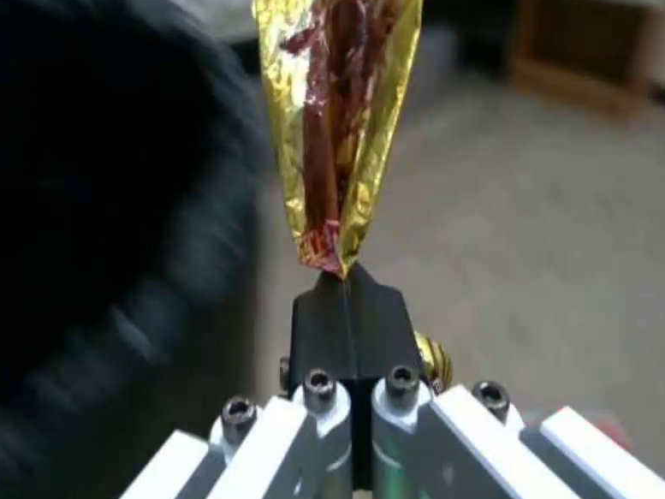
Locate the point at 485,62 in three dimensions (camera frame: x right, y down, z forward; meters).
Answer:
(0.639, -0.590, 1.776)

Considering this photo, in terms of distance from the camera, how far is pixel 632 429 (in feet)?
1.89

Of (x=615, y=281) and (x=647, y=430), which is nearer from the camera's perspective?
(x=647, y=430)

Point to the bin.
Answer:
(54, 211)

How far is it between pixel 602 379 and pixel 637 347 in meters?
0.10

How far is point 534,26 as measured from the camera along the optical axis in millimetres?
1531

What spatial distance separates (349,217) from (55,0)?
282 mm

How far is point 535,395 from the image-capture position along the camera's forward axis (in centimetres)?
60.2

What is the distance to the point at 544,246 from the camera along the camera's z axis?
867mm

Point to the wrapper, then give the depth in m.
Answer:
(336, 100), 0.115 m

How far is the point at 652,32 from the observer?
1252 millimetres

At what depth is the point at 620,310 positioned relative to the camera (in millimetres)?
744

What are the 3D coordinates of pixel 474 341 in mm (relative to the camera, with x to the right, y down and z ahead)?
(218, 106, 665)

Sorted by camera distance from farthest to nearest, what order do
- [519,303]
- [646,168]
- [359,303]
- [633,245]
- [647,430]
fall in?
[646,168]
[633,245]
[519,303]
[647,430]
[359,303]

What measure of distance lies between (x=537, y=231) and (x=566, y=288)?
5.88 inches

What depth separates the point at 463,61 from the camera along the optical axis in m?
1.75

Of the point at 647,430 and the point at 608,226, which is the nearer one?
the point at 647,430

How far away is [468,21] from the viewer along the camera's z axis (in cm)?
140.7

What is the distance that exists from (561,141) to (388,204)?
65.1 centimetres
